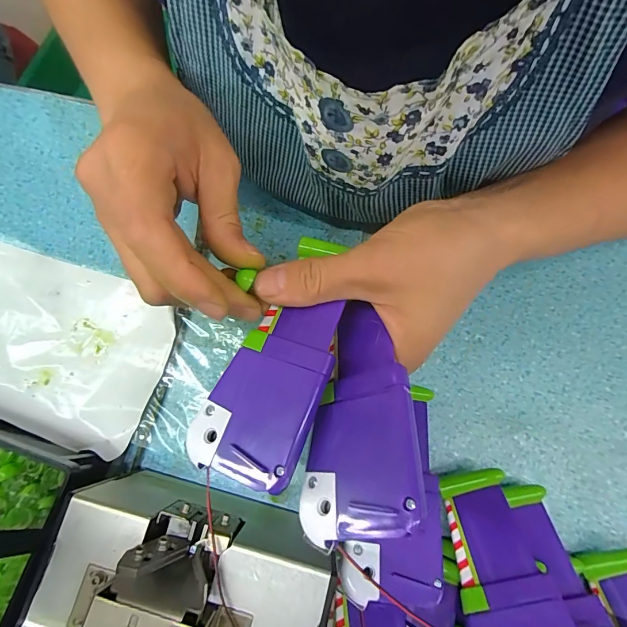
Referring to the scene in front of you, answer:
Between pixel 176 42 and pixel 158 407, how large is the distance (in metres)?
0.216

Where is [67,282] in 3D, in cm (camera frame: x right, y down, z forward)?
(-18.0, -2.2, 28.2)

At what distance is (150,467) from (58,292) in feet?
0.468

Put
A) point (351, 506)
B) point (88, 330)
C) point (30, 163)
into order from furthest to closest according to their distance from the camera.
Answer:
point (30, 163) > point (88, 330) > point (351, 506)

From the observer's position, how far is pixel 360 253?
0.168 metres

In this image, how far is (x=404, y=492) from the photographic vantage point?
5.53 inches

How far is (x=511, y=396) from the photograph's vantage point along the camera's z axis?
257 mm

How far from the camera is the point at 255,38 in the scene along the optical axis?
0.188 metres

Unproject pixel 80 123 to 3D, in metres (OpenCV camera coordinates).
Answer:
(-0.191, -0.156, 0.316)

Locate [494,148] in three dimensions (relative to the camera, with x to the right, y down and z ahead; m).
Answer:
(0.094, -0.085, 0.200)

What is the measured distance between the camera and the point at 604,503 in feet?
0.791

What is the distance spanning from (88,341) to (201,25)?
0.686 ft

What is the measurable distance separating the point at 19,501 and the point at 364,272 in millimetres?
220

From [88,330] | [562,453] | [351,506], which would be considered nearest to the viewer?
[351,506]

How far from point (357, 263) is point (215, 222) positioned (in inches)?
2.67

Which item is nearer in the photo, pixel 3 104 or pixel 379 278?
pixel 379 278

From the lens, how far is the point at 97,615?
0.142 metres

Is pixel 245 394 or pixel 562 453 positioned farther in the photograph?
pixel 562 453

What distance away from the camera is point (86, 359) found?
10.57 inches

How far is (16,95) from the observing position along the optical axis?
1.068ft

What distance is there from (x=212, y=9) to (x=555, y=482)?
12.94 inches

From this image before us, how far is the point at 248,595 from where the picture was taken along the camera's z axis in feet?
0.534

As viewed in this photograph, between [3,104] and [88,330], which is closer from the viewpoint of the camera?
[88,330]
